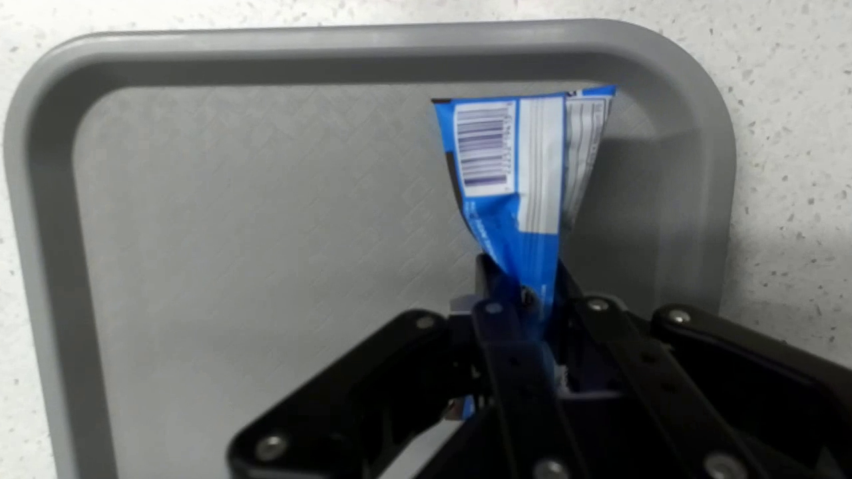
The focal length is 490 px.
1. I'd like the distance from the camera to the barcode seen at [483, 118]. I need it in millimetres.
140 millimetres
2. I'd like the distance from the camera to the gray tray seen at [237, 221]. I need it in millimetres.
224 millimetres
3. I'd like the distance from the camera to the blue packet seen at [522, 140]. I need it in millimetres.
137 millimetres
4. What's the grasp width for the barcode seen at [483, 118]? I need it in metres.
0.017 metres
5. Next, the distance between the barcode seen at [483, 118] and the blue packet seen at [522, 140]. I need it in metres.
0.013 metres
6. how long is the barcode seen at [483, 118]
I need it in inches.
1.0 inches
